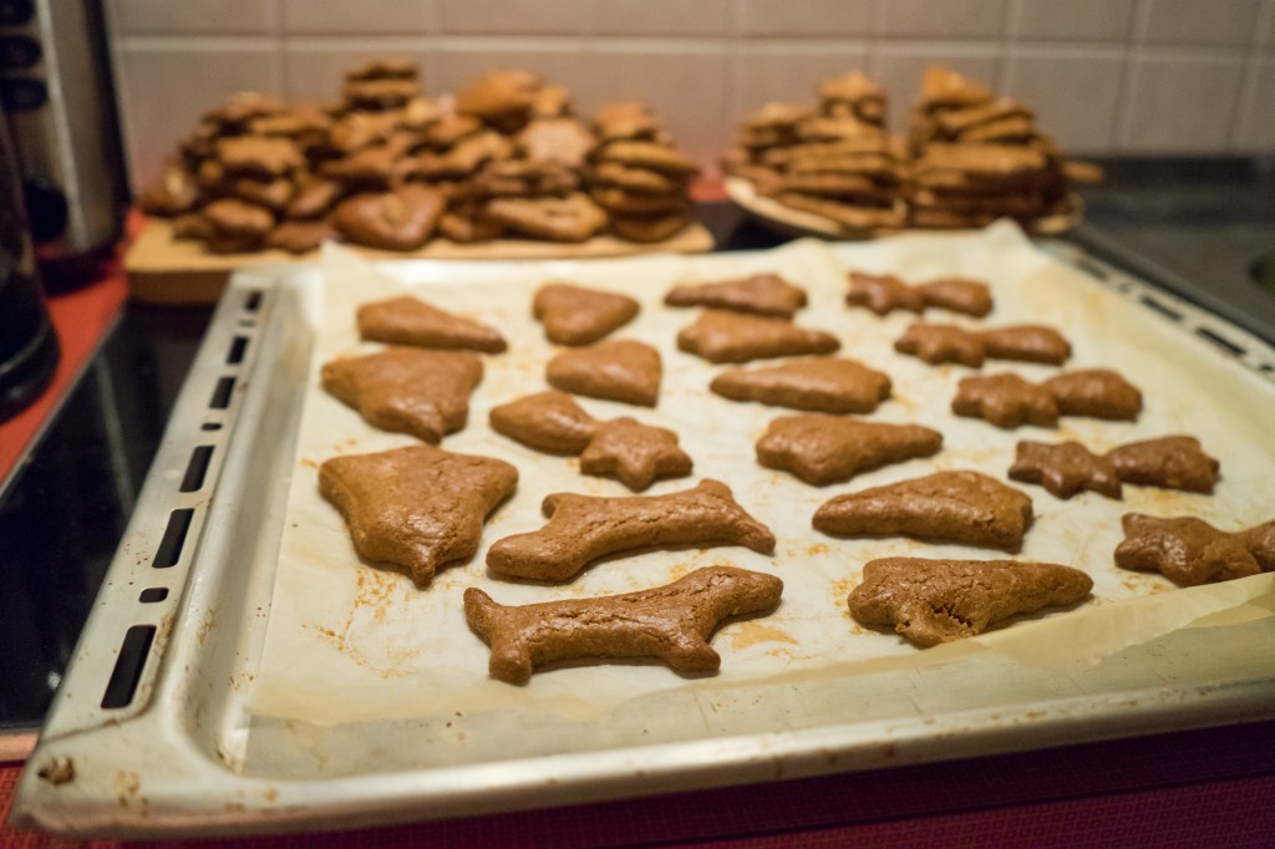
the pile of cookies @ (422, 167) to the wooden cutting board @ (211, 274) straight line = 156 millimetres
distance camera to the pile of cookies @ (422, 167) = 927 millimetres
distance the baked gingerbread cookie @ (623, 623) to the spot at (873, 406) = 236 millimetres
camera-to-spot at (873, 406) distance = 732 millimetres
